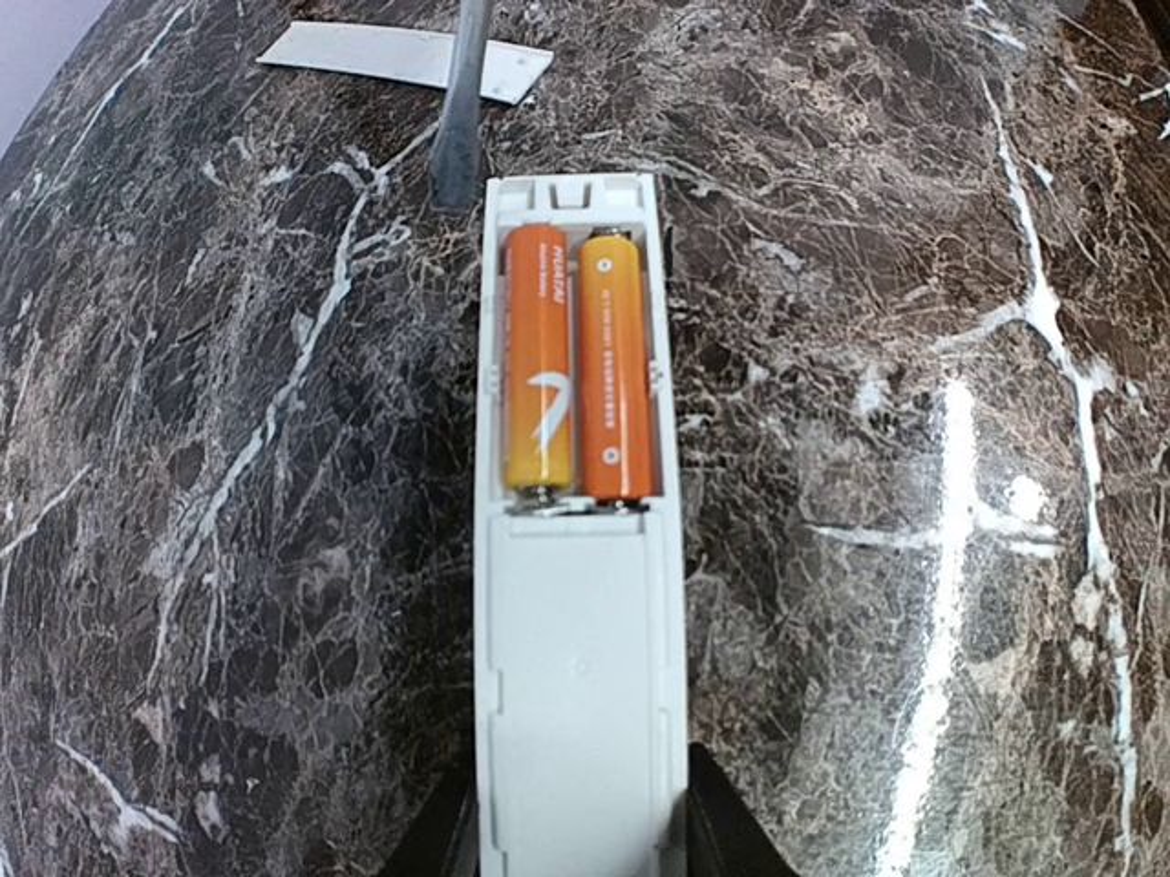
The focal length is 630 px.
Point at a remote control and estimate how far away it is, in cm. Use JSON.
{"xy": [585, 713], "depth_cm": 7.9}
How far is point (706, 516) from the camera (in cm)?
14.9
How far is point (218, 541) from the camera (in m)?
0.169
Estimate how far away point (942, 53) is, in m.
0.177
